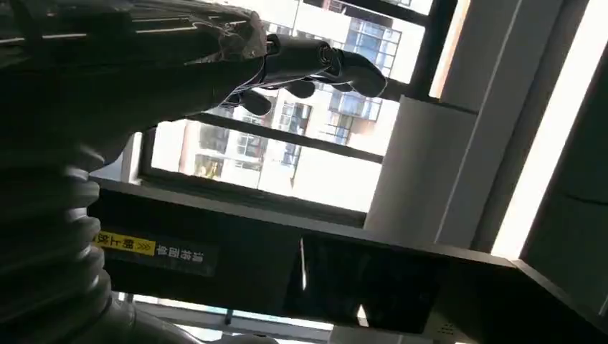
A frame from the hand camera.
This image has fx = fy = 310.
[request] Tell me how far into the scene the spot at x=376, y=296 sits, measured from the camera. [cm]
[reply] Estimated at 46.7 centimetres.
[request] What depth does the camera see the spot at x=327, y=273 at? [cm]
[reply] 45.6 centimetres or so.
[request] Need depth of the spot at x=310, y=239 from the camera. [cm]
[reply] Looks like 44.4 centimetres.
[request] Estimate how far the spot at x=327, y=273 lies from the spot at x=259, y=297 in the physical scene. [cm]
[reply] 10.8 centimetres or so.
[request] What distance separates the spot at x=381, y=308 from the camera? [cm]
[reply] 47.1 centimetres.
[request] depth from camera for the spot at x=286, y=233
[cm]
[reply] About 44.1 centimetres.
